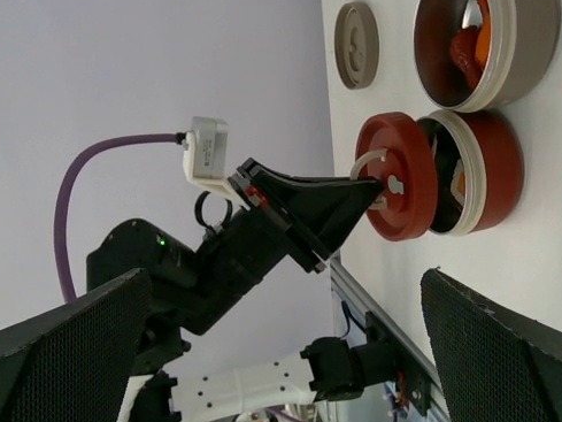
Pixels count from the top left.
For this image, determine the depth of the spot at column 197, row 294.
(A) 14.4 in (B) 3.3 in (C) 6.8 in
(A)
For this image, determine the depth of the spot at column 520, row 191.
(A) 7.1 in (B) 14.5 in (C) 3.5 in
(B)
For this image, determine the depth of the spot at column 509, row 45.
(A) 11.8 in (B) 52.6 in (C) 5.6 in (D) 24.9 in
(A)
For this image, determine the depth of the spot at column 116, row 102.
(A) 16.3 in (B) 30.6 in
(B)
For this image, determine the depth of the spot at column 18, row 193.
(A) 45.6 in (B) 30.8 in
(B)
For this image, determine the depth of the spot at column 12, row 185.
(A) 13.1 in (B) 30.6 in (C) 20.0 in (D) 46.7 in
(B)
